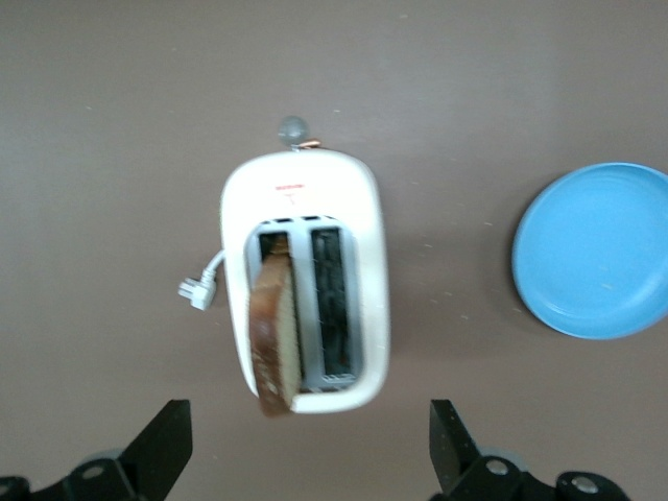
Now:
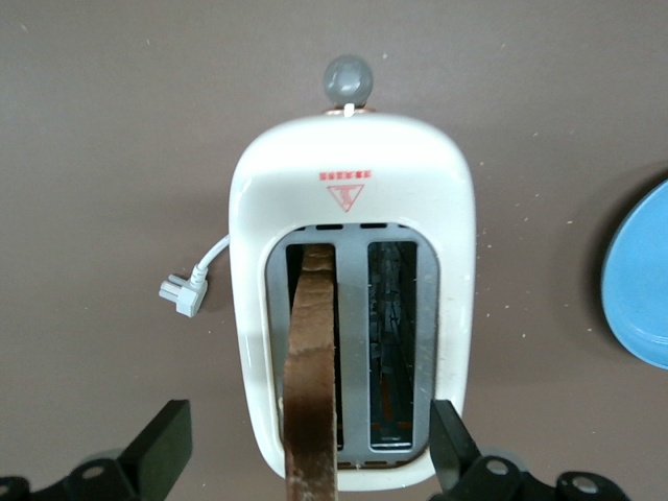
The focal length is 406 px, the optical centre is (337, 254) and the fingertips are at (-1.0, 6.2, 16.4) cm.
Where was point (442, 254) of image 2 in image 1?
[356, 233]
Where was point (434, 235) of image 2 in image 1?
[349, 221]
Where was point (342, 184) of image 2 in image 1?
[290, 192]
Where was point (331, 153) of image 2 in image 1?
[282, 174]
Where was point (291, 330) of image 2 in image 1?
[257, 278]
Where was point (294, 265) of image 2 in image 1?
[265, 249]
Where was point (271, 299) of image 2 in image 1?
[251, 272]
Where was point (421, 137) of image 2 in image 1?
[337, 161]
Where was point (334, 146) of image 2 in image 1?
[283, 169]
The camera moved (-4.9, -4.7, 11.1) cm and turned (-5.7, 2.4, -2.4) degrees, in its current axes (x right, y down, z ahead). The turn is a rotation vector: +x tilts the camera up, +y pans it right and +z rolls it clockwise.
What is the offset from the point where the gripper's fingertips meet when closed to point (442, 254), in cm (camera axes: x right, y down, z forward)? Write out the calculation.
Match in image 1: (356, 233)
Lens distortion: small
Without the rotation = (356, 233) rotated by (5.7, -2.4, 2.4) degrees = (341, 193)
Shift in x = 341 − 442 = -101 px
Pixels from centre = 341 − 337 = 4 px
Depth = (focal length × move right − pixels from centre × move ahead) / shift = (406 × (-4.9) − 4 × 11.1) / (-101) = (-1989.4 − 44.4) / (-101) = -2033.8 / (-101) = 20.1 cm
Right of the camera = (x − centre x) × depth / focal length = (442 − 337) × 20.1 / 406 = 5.2 cm
Down from the camera = (y − centre y) × depth / focal length = (254 − 254) × 20.1 / 406 = 0.0 cm
From the fingertips = (right, down, depth) − fingertips = (5.2, 0.0, 20.1) − (-1.0, 6.2, 16.4) = (6.2, -6.2, 3.7) cm
Between the fingers? no
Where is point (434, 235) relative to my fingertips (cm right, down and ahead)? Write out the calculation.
Match in image 1: (349, 221)
Lens distortion: small
Without the rotation = (349, 221) rotated by (5.7, -2.4, 2.4) degrees = (334, 180)
Shift in x = 334 − 434 = -100 px
Pixels from centre = 334 − 337 = -3 px
Depth = (focal length × move right − pixels from centre × move ahead) / shift = (406 × (-4.9) − (-3) × 11.1) / (-100) = (-1989.4 − (-33.3)) / (-100) = -1956.1 / (-100) = 19.6 cm
Right of the camera = (x − centre x) × depth / focal length = (434 − 337) × 19.6 / 406 = 4.7 cm
Down from the camera = (y − centre y) × depth / focal length = (235 − 254) × 19.6 / 406 = -0.9 cm
From the fingertips = (right, down, depth) − fingertips = (4.7, -0.9, 19.6) − (-1.0, 6.2, 16.4) = (5.7, -7.1, 3.2) cm
Between the fingers? no
